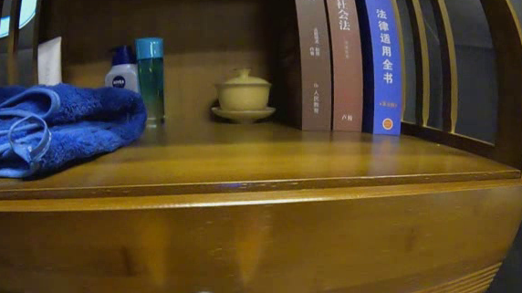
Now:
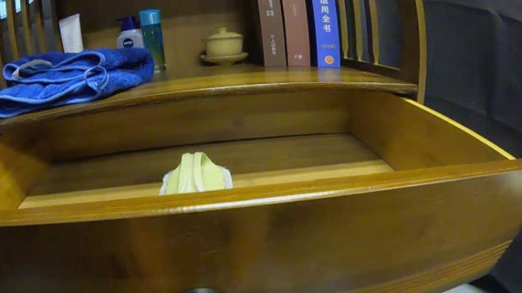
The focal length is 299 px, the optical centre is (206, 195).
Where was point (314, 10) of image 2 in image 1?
[372, 51]
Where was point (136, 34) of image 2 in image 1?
[130, 70]
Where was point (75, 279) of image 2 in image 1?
moved
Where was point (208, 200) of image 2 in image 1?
moved
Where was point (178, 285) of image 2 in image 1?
moved
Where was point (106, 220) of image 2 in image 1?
moved
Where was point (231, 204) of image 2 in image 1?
moved
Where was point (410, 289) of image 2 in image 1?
moved
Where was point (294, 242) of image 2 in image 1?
moved
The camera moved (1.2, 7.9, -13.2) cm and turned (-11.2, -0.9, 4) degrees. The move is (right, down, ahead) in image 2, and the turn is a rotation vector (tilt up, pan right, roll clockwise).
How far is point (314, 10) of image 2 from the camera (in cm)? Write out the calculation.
Match in image 1: (372, 51)
Lens distortion: too large to triangulate
Depth ≈ 34.5 cm
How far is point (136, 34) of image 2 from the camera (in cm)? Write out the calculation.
Match in image 1: (130, 70)
Lens distortion: too large to triangulate
Depth ≈ 46.3 cm
